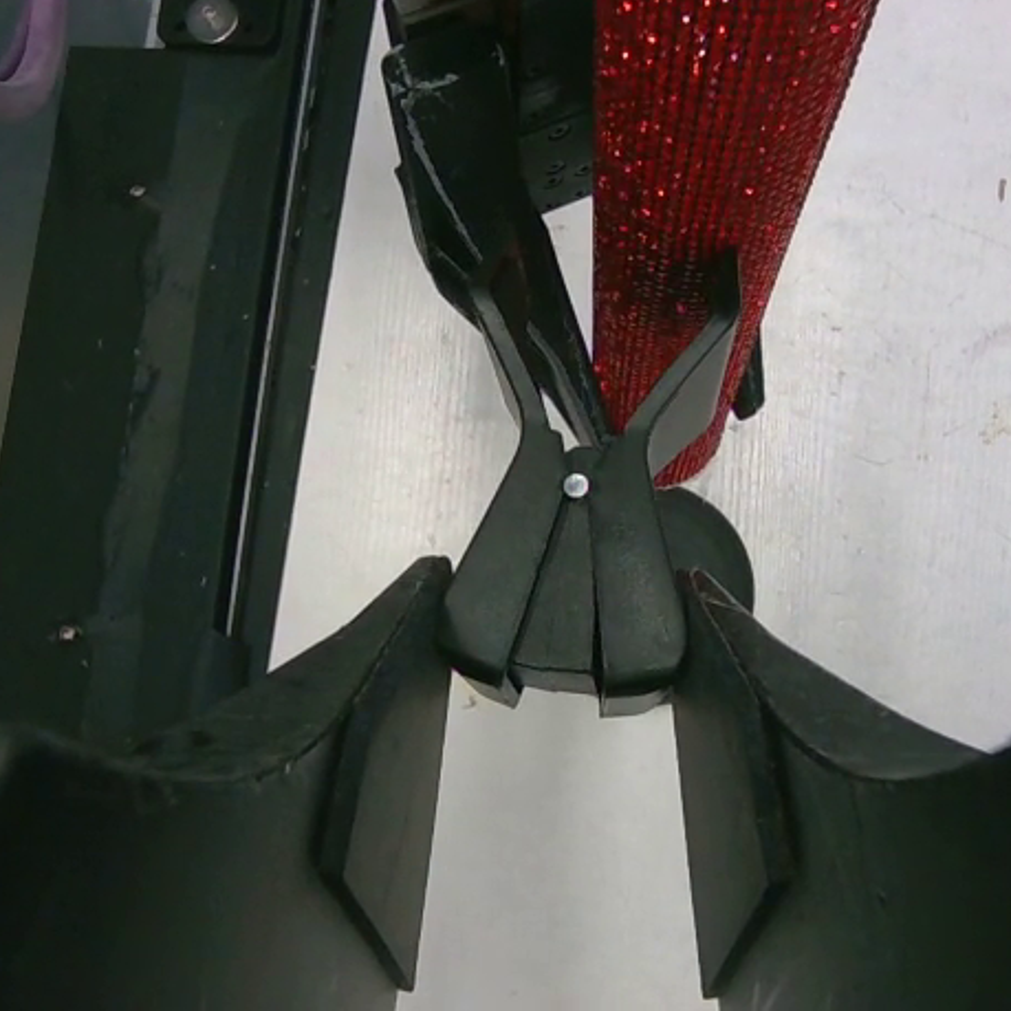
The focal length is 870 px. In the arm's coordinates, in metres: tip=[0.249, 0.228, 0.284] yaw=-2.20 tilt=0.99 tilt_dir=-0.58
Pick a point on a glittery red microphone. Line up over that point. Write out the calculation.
Glittery red microphone: pixel (723, 51)
Where the gripper would land: (562, 588)
Error right in the image ≈ 0.024 m
Error up in the image ≈ 0.071 m
Image right, in the arm's axes = (cos(yaw), sin(yaw)) = (cos(-2.20), sin(-2.20)) = (-0.589, -0.808)
Image up, in the arm's axes = (-sin(yaw), cos(yaw)) = (0.808, -0.589)
Move = error right × image right + error up × image up = 0.024 × (-0.589, -0.808) + 0.071 × (0.808, -0.589) = (0.043, -0.061) m
Goal = tip + move = (0.249, 0.228) + (0.043, -0.061) = (0.292, 0.167) m
Length of the move = √(0.043² + (-0.061)²) = 0.075 m
Lined up before the move (within 0.02 m)? 0.075 ≥ 0.02, so no
